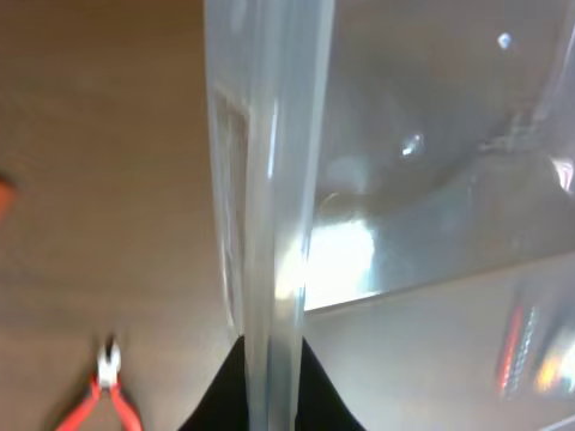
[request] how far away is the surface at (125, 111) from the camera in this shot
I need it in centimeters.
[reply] It's 25.3 cm away.
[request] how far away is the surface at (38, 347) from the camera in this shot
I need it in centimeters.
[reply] It's 26.6 cm away.
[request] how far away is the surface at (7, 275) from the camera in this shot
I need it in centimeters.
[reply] It's 24.7 cm away.
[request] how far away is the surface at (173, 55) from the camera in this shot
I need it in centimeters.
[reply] It's 25.7 cm away.
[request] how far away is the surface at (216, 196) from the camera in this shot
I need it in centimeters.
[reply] It's 29.5 cm away.
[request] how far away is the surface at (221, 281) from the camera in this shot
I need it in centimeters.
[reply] It's 31.3 cm away.
